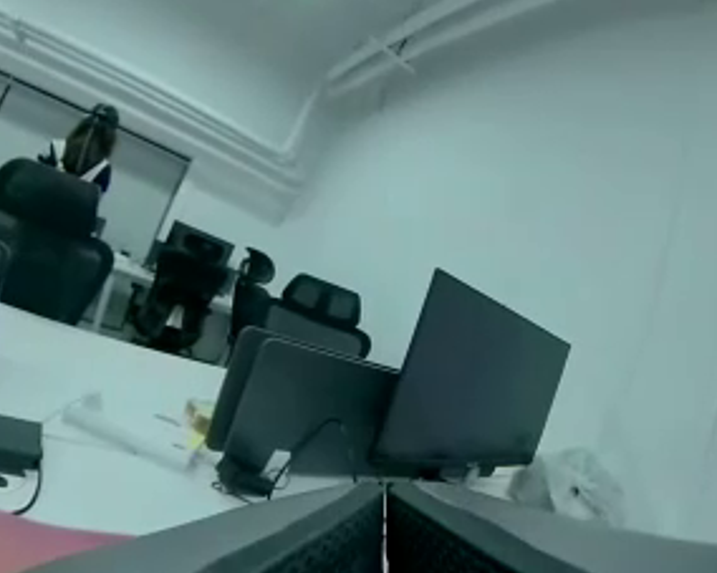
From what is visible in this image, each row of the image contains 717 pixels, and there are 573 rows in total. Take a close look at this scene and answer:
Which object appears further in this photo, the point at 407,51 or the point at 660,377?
the point at 407,51

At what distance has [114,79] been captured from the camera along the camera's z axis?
2460 millimetres

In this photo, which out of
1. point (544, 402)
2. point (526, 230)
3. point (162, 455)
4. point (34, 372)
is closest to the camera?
point (162, 455)

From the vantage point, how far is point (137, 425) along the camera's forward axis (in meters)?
0.583

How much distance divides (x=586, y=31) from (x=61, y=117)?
12.666ft

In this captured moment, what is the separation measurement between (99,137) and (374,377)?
2.041 meters

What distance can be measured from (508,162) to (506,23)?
1.187 m

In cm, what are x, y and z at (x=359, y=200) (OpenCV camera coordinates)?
(0.6, -61.2, 268.0)

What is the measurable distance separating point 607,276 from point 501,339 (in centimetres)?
70.6

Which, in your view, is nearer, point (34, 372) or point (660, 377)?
point (34, 372)

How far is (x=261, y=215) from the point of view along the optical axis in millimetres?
3613

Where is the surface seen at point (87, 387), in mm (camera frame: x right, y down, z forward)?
(-558, 203, 684)

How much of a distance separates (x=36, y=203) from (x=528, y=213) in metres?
1.786

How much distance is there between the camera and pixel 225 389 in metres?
0.632

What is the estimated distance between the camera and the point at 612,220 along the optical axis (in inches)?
48.18

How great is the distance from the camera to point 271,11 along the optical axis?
2889mm

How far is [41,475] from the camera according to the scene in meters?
0.390

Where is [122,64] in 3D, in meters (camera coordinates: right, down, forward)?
(-1.713, -1.604, 2.326)

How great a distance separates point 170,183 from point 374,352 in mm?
2540

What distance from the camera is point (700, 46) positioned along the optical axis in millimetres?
1066

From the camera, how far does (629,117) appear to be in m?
1.267

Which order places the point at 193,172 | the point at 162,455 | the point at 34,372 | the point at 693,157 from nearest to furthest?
the point at 162,455
the point at 34,372
the point at 693,157
the point at 193,172

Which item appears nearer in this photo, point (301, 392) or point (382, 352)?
point (301, 392)
